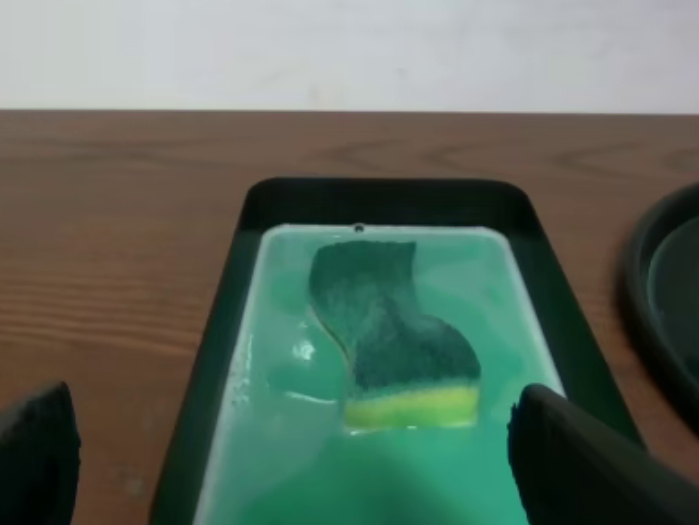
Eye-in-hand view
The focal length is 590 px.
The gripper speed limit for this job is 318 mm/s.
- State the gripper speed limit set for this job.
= The gripper speed limit is 318 mm/s.
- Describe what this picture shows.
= A sponge lies on a green surface inside a dark rectangular tray, with part of a dark round dish at the right and dark gripper fingers at the lower edges.
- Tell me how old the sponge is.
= The photo can't show how old the sponge is.
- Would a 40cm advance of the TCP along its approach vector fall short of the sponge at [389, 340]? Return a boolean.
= false
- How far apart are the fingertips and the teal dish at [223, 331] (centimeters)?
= 24
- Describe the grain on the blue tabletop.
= The tabletop is brown, not blue.
